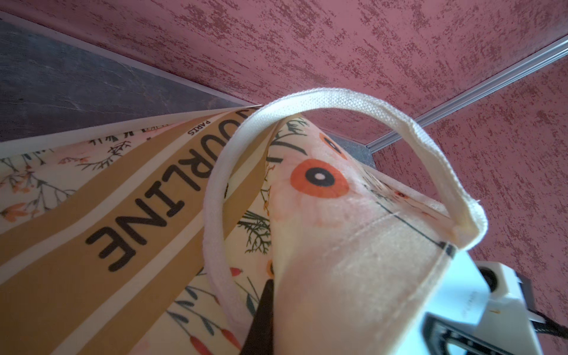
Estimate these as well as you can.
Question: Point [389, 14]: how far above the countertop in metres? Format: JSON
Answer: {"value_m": 0.285}

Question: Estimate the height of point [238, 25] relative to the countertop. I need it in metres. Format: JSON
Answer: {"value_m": 0.127}

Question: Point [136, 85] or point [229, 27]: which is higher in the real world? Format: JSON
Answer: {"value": "point [229, 27]"}

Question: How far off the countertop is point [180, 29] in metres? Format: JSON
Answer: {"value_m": 0.072}

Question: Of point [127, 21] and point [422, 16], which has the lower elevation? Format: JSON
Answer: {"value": "point [127, 21]"}

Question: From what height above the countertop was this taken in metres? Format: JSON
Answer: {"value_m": 0.312}

